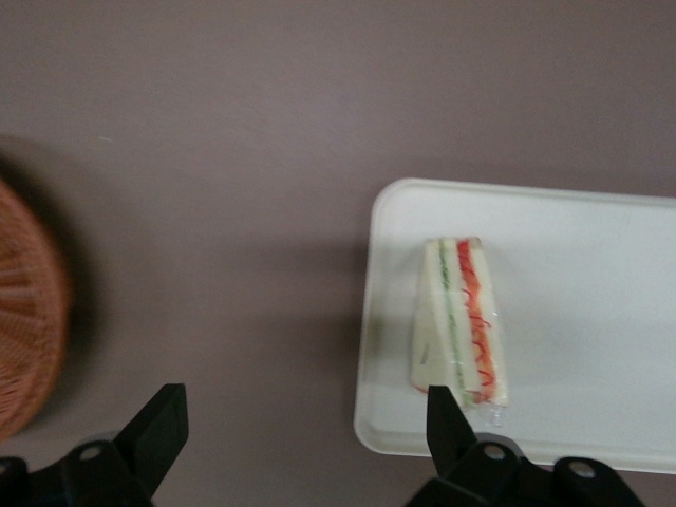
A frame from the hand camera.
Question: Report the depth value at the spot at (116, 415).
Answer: 40.7 centimeters.

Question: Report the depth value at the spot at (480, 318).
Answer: 31.7 centimeters.

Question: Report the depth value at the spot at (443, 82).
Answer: 34.6 centimeters.

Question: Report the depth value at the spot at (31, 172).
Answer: 36.3 centimeters.

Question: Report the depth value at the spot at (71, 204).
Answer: 36.7 centimeters.

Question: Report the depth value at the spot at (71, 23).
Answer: 34.1 centimeters.

